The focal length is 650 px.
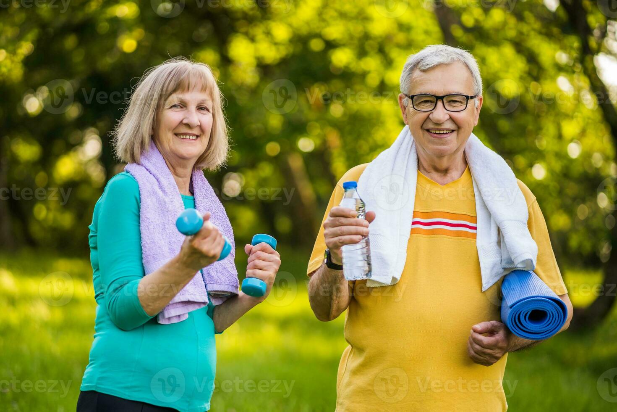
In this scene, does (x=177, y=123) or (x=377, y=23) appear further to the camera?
(x=377, y=23)

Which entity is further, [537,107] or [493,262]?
[537,107]

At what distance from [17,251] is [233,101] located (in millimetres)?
6640

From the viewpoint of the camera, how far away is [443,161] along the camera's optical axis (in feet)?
9.71

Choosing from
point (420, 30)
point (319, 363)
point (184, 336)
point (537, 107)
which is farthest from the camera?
point (420, 30)

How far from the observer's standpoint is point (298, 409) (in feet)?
18.7

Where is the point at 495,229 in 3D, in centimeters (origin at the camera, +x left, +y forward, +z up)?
(-82, 284, -10)

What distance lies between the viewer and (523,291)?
8.55 feet

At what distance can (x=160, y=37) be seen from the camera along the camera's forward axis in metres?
12.0

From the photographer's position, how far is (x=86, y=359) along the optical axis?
248 inches

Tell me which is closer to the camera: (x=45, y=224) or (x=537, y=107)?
(x=537, y=107)

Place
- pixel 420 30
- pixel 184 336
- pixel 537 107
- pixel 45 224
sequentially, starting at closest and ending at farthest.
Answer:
pixel 184 336, pixel 537 107, pixel 420 30, pixel 45 224

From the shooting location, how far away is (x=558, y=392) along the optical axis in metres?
6.66

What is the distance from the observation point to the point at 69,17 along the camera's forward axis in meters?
10.4

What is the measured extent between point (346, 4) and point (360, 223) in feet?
36.6

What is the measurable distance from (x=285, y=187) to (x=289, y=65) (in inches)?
197

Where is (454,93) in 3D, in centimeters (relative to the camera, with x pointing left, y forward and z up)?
(-64, 285, 49)

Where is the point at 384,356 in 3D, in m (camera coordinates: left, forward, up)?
(-0.32, 2.73, -0.63)

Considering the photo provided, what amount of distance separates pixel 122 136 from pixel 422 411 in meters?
1.67

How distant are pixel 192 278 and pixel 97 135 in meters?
13.5

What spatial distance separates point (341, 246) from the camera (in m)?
2.55

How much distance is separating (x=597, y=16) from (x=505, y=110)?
2.03m

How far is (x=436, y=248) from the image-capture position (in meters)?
2.81
